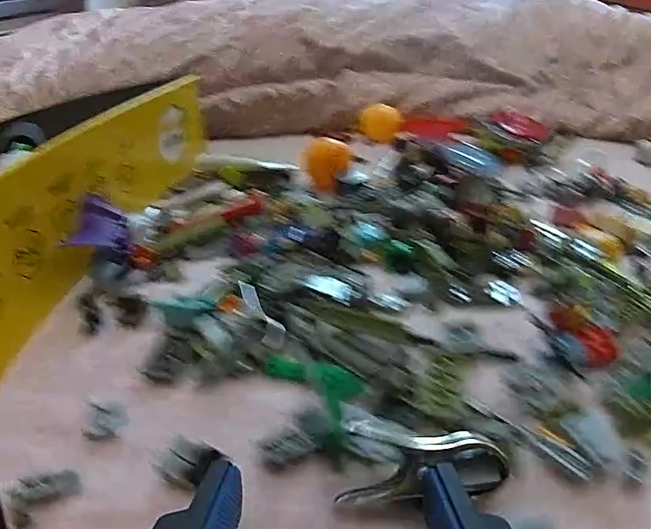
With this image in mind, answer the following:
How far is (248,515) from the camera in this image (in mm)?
123

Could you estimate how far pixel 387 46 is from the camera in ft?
1.70

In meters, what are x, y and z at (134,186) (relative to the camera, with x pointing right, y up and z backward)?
(-0.147, 0.065, -0.341)

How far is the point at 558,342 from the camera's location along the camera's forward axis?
167 mm

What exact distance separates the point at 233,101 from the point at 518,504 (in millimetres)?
497

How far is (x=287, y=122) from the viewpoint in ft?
1.66

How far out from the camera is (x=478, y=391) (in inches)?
6.23

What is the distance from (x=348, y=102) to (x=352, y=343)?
37.3cm

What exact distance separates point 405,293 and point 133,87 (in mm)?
396

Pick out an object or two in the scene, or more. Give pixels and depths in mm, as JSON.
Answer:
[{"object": "metal clip", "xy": [456, 442], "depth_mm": 128}]

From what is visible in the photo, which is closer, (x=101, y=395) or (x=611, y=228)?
(x=101, y=395)

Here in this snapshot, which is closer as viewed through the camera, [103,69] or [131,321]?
[131,321]

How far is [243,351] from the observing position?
0.589 ft

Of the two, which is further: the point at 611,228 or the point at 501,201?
the point at 501,201

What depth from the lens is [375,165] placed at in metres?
0.40

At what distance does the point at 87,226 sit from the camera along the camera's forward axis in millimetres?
259

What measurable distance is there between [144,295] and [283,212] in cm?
11.1

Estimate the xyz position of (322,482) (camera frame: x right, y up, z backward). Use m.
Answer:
(-0.001, -0.066, -0.132)
